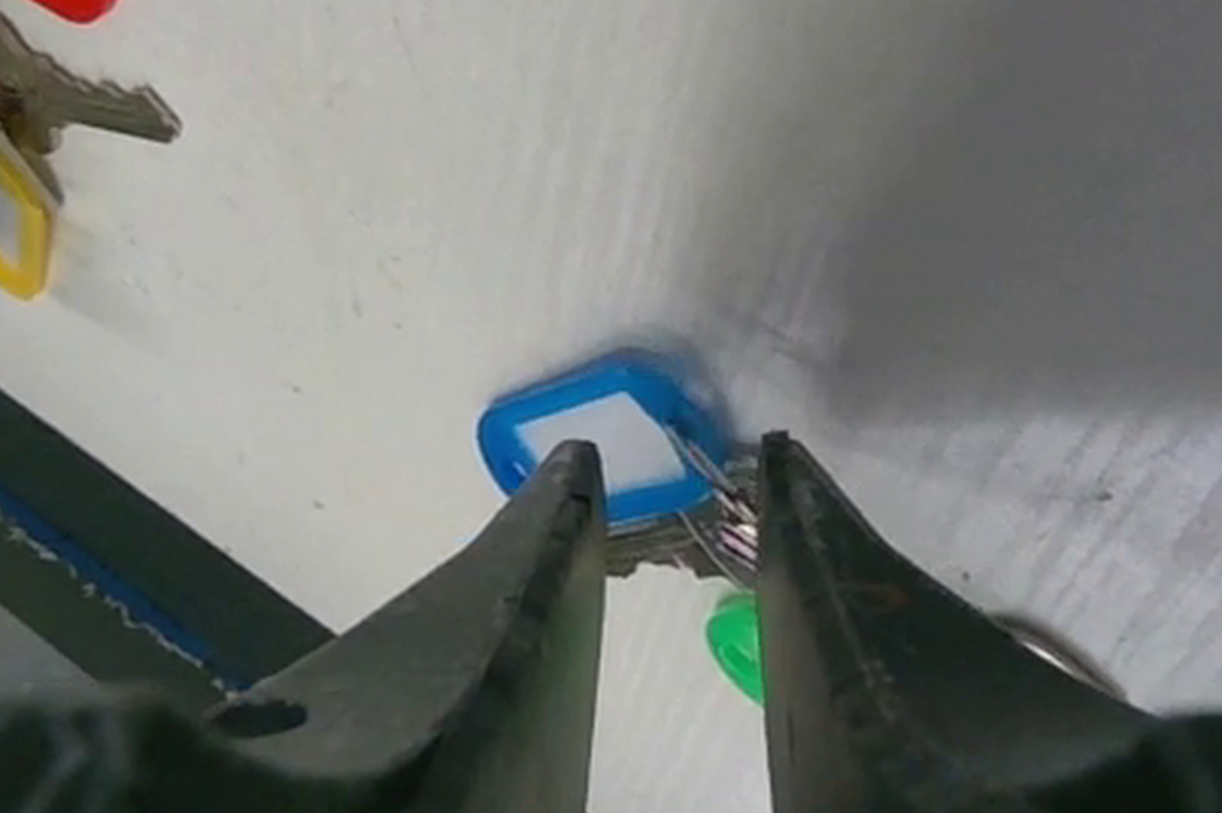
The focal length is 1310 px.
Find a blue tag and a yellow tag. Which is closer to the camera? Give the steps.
Blue tag: at (620, 401), depth ≈ 16.9 cm
Yellow tag: at (4, 204), depth ≈ 23.6 cm
Comparison: 16.9 < 23.6
Answer: blue tag
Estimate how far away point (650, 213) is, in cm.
15.6
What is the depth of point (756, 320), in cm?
15.6
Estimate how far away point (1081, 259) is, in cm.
12.8
